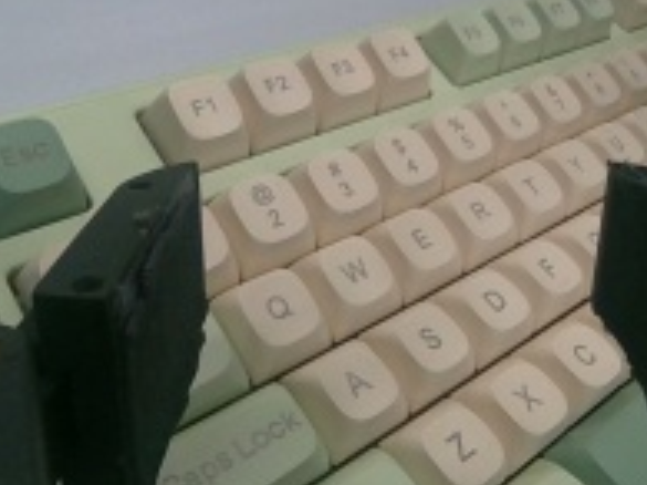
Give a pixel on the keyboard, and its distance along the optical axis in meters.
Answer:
(406, 164), 0.161 meters

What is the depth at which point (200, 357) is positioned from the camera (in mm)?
121

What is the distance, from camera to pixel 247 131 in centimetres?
15.4

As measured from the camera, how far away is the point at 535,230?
171mm

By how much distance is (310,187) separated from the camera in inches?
5.87

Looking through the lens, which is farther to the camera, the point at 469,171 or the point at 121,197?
the point at 469,171

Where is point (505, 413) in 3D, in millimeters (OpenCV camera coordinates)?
(34, 31, 134)

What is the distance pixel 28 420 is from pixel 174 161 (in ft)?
0.31

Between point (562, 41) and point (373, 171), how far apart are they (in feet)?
0.31

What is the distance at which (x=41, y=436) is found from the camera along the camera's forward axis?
6.1 centimetres

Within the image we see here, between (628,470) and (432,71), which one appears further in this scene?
(432,71)

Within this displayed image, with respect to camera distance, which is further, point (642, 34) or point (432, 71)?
point (642, 34)

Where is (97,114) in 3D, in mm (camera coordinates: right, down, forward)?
(-48, -27, 151)

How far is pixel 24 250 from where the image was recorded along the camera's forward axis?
0.13m

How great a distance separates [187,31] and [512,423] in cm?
15.5

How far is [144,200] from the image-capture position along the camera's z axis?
0.09 metres

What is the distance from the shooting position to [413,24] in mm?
200

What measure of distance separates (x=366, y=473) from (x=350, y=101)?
0.09 metres
